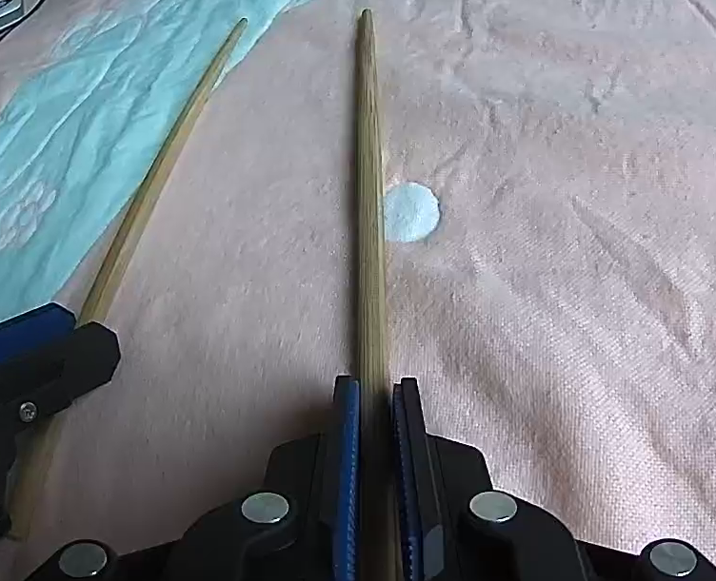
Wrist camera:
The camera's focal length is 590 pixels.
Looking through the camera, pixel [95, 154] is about 23.3cm away.
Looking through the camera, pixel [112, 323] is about 17.3cm away.
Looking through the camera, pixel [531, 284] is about 13.8cm away.
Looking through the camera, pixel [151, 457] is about 14.1cm away.
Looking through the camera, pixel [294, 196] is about 18.0cm away.
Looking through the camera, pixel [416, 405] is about 11.4cm away.
